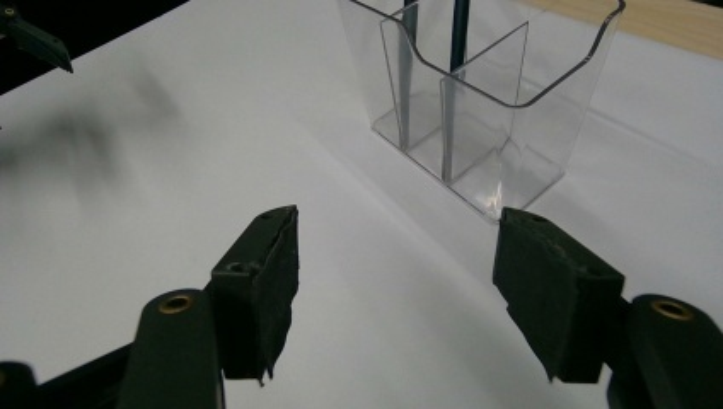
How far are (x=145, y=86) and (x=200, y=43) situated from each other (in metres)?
0.08

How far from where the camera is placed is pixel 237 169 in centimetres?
29.3

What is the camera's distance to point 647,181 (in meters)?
0.21

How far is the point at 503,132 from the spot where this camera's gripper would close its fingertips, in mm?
76

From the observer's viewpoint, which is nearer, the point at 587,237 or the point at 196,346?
the point at 196,346

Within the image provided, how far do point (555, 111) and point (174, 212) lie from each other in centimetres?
26.2

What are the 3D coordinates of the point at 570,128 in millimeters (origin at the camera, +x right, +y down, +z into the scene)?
(106, -39, 187)

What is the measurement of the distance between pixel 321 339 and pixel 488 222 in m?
0.11

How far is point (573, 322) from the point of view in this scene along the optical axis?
0.225ft

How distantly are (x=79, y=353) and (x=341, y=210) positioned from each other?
0.19 metres

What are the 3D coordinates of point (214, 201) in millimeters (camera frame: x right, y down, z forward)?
(-111, -2, 278)

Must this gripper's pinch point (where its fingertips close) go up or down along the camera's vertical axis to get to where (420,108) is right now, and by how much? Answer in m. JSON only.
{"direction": "up", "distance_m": 0.059}

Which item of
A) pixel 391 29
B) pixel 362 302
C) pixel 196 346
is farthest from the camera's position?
pixel 362 302

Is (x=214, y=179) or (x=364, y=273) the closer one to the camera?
(x=364, y=273)

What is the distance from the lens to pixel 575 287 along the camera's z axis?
0.07 m

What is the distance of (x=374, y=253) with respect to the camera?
219 mm

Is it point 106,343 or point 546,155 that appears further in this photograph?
point 106,343

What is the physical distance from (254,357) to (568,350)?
59mm

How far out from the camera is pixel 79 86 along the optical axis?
0.44 m

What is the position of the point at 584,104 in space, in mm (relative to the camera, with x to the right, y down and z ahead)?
(107, -48, 177)

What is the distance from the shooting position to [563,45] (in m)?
0.18

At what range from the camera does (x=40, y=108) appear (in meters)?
0.43

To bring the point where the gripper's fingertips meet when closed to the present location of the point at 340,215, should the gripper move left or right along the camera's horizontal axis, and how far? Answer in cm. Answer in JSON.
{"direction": "left", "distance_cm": 2.3}

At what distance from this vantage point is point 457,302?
0.19 m

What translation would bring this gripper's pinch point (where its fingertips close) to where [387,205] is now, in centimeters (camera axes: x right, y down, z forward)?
(0.8, -0.6, 12.5)

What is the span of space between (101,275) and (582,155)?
0.33 metres

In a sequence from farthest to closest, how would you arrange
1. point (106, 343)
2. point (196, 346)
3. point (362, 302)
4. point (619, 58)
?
point (619, 58) → point (106, 343) → point (362, 302) → point (196, 346)
